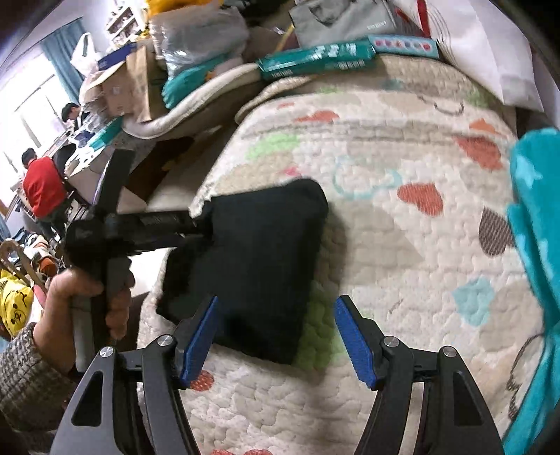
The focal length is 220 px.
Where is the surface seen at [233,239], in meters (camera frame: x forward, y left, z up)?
(0.212, 0.043, 0.002)

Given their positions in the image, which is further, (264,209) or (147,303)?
(147,303)

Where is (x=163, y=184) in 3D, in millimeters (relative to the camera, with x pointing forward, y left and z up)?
(1126, 678, 337)

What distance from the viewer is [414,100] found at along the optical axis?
328 mm

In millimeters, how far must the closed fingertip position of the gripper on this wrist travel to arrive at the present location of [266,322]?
48

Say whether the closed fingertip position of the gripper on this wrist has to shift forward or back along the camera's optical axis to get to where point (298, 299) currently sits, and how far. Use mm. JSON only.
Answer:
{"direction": "forward", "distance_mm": 47}

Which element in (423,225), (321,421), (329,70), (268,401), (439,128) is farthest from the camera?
(329,70)

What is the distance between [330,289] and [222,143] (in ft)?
4.00

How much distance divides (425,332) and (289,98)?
0.57 meters

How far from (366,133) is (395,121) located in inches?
2.66

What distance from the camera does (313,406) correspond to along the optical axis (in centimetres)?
14.1

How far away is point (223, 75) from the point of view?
0.49 m

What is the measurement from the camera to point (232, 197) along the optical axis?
0.25m

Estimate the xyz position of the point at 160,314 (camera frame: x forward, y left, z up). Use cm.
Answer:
(23.9, 15.2, -9.5)

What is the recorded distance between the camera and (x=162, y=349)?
66 millimetres

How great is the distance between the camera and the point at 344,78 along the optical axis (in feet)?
1.40

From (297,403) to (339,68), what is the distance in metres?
0.65

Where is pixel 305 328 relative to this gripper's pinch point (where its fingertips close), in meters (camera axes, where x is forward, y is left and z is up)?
(0.057, -0.025, -0.044)

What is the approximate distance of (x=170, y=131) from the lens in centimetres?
62.8

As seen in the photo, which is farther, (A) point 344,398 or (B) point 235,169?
(B) point 235,169

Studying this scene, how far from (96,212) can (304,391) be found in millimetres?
236

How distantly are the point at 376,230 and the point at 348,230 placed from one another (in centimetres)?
3.3

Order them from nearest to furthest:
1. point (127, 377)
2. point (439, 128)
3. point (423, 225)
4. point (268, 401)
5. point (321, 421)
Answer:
point (127, 377) < point (321, 421) < point (268, 401) < point (423, 225) < point (439, 128)

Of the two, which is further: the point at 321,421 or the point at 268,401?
the point at 268,401

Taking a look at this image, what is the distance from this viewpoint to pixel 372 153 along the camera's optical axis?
0.29 m

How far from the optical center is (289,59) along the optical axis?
0.45 m

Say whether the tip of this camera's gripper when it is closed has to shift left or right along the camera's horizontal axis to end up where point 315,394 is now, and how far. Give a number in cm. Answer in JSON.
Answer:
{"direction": "right", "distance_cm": 3.1}
